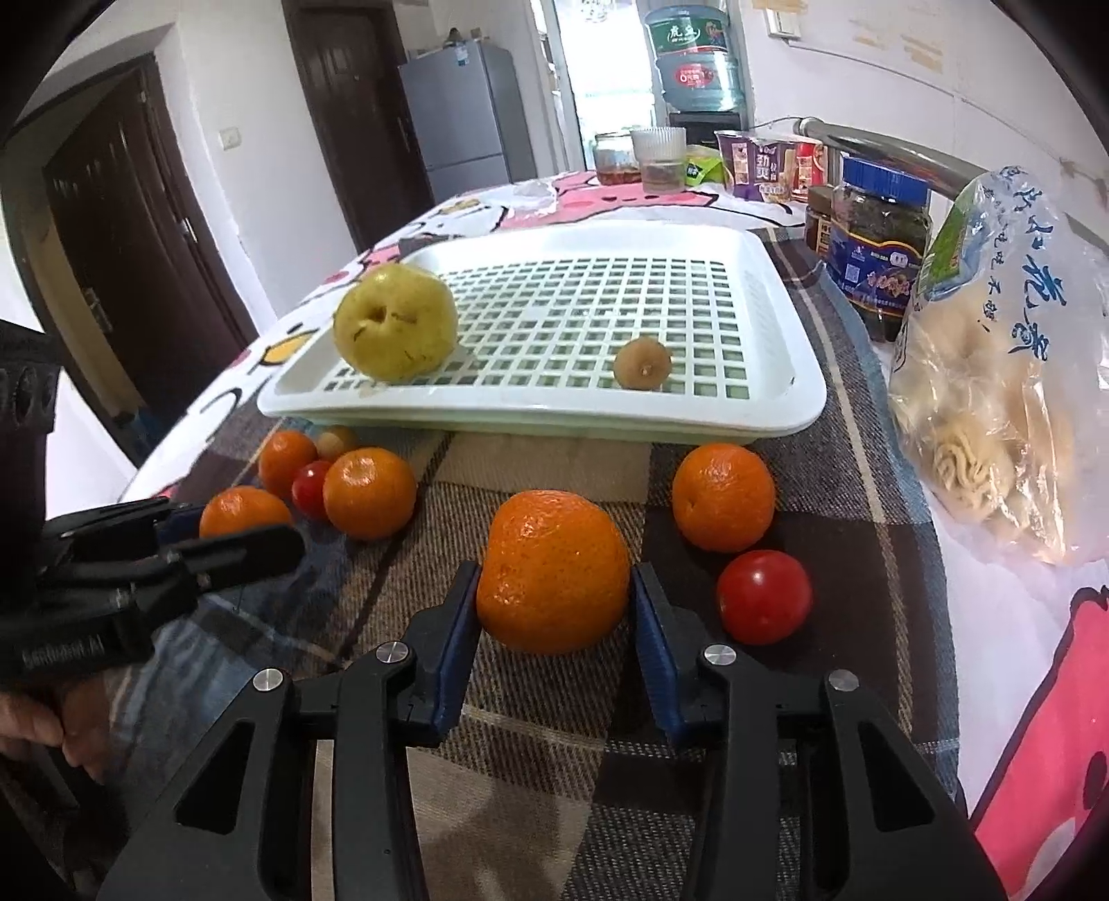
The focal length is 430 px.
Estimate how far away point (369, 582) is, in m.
0.161
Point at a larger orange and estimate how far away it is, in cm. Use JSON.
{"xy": [555, 572], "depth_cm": 9.4}
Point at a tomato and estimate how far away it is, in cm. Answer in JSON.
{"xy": [763, 597], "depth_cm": 10.8}
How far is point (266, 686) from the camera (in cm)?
6.1
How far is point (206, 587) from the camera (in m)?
0.095
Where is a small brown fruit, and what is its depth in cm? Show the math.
Location: (643, 362)
Opposite edges: (613, 361), (672, 364)
Size in pixels = sqrt((672 - 613)^2 + (364 - 361)^2) = 59 px
True size ≈ 2.7 cm
Depth = focal length * true size / size in pixels = 430 * 2.7 / 59 = 19.7 cm
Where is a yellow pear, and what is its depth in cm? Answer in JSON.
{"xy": [396, 323], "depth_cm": 20.0}
